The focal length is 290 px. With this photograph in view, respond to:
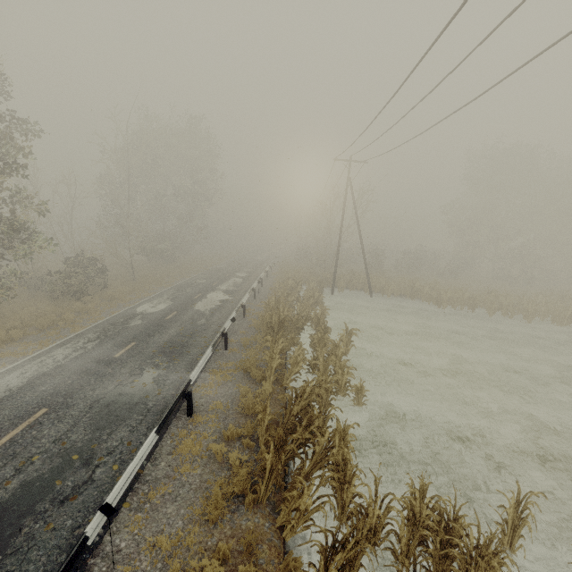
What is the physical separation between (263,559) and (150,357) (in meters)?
9.14

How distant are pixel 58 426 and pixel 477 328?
23.2 meters

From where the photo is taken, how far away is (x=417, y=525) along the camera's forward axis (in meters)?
5.97

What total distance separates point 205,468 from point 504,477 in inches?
325

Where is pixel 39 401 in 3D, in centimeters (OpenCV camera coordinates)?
(-783, 368, 909)

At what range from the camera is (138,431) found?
26.7ft

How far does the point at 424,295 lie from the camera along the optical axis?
26.0m

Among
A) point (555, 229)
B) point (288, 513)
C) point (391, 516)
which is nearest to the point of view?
point (288, 513)

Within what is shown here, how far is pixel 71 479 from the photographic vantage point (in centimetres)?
652

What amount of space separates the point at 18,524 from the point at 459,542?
812cm

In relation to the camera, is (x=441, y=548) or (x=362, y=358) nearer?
(x=441, y=548)

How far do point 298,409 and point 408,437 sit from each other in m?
4.32

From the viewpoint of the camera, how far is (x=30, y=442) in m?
7.45

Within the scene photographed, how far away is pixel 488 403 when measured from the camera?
1157cm

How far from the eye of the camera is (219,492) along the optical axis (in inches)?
236

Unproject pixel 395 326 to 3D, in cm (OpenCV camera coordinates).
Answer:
(769, 285, 2008)

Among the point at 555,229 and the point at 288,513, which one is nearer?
the point at 288,513

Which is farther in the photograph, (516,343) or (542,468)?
(516,343)

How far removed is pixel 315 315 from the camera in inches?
705

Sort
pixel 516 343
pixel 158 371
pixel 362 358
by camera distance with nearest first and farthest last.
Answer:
pixel 158 371 → pixel 362 358 → pixel 516 343

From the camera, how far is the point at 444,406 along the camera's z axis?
444 inches

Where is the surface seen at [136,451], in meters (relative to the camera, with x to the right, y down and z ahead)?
(-3.90, 4.32, 7.45)
